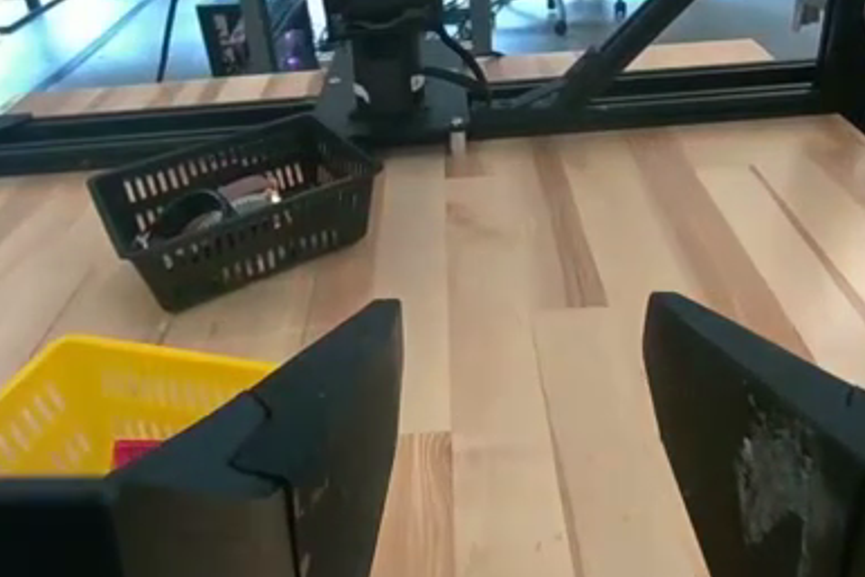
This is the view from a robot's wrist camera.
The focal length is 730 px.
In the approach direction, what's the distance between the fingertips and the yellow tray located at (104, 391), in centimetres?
Roughly 16.8 centimetres ahead of the tips.
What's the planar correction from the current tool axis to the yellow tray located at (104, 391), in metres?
The in-plane displacement from the gripper axis to the yellow tray located at (104, 391) amounts to 0.166 metres to the left and 0.130 metres down.
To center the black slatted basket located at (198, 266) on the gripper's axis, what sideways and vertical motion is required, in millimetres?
You'd move 165 millimetres to the left and 125 millimetres down.
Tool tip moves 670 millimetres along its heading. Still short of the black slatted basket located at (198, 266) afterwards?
No
